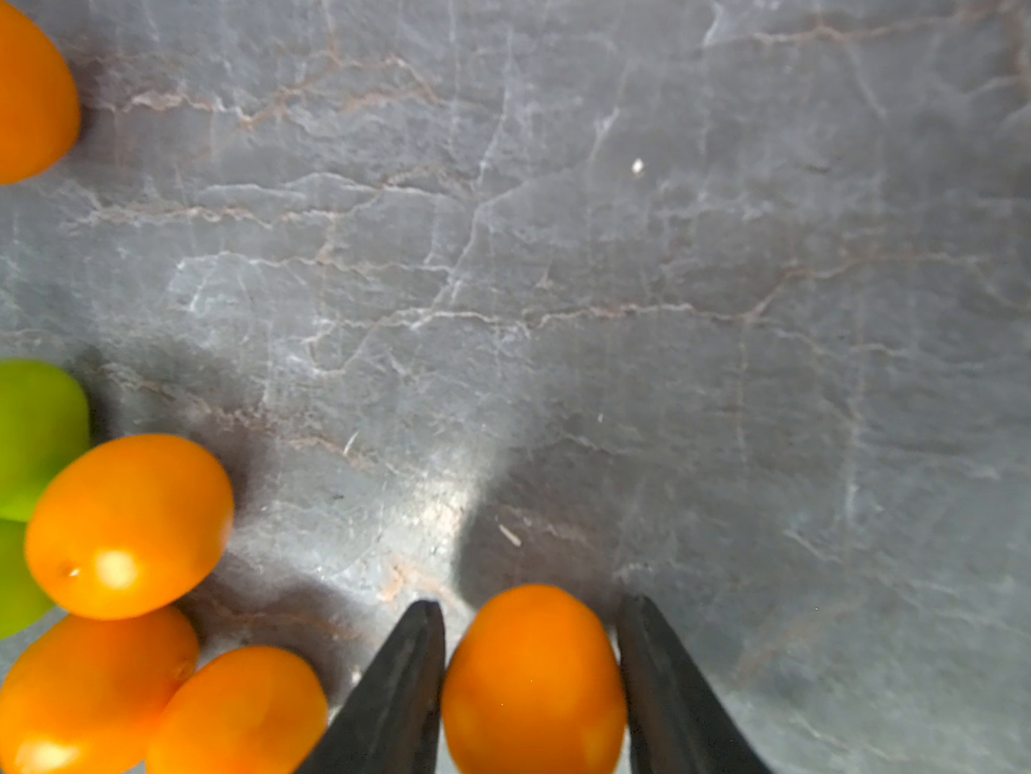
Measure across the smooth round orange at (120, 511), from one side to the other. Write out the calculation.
True span ~ 3.1 cm
Edges: (84, 455), (177, 598)
Span in pixels = sqrt((177 - 84)**2 + (598 - 455)**2) = 171 px
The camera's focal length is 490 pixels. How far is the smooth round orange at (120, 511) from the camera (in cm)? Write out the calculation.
Distance = focal length * true span / span in pixels = 490 * 3.1 / 171 = 8.9 cm
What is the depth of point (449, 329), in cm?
9.7
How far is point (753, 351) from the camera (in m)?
0.087
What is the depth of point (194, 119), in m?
0.101
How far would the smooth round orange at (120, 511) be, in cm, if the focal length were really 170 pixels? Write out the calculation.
Distance = focal length * true span / span in pixels = 170 * 3.1 / 171 = 3.1 cm
